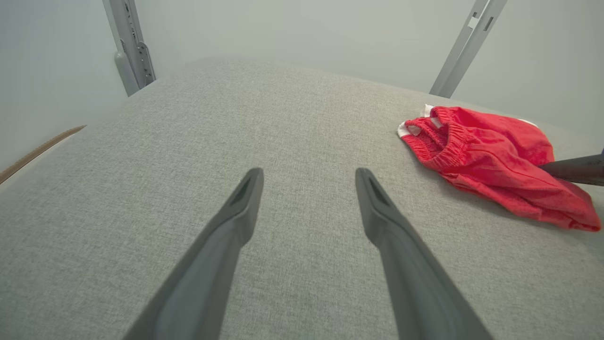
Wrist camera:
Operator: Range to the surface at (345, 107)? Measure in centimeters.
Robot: It's roughly 32.6 cm from the lens.
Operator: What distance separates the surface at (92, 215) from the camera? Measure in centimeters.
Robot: Roughly 17.2 cm.
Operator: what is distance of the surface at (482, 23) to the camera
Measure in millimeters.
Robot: About 599 mm.
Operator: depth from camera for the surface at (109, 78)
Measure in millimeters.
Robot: About 642 mm.
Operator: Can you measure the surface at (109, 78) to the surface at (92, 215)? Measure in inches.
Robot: Straight line: 26.6 in.
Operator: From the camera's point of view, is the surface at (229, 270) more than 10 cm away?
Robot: no
